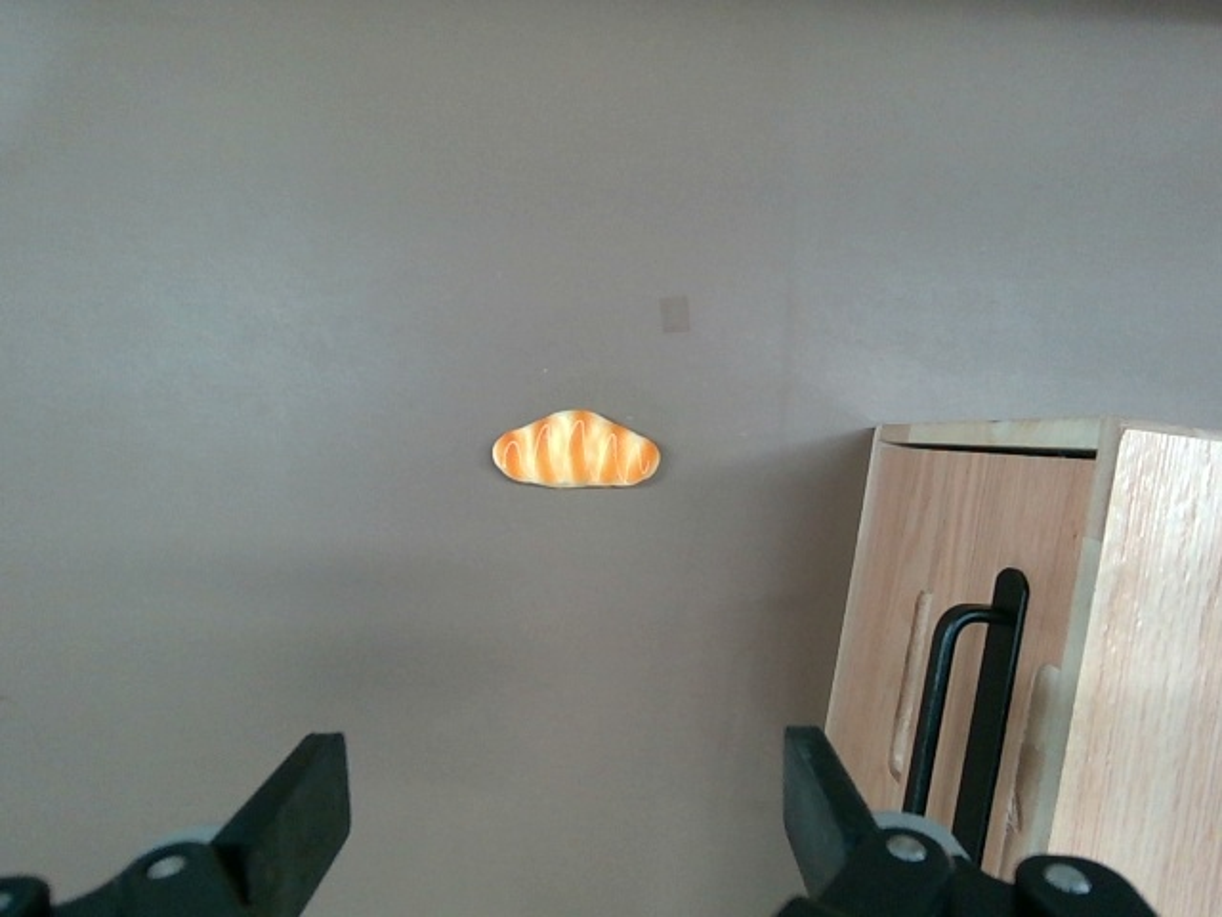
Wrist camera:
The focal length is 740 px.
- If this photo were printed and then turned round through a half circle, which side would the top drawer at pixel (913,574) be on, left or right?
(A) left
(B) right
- (A)
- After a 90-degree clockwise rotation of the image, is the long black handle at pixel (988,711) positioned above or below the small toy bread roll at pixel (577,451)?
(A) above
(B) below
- (B)
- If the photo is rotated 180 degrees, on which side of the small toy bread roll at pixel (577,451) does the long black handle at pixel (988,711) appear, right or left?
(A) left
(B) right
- (A)
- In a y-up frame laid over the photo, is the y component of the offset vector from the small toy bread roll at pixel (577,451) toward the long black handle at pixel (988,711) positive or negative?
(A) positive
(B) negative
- (B)
